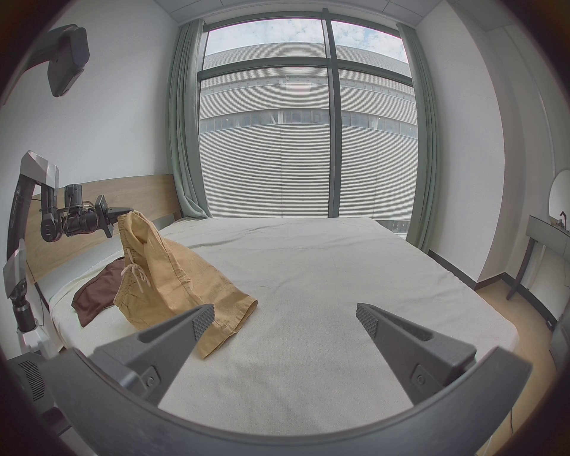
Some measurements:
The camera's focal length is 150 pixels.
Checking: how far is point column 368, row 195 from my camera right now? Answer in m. 1.41 m.
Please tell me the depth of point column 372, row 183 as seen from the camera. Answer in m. 1.37 m.
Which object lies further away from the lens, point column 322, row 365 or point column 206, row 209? Point column 206, row 209.
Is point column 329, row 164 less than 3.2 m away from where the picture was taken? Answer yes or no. Yes.
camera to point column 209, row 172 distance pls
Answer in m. 1.42 m.
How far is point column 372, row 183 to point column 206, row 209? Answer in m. 1.69 m.
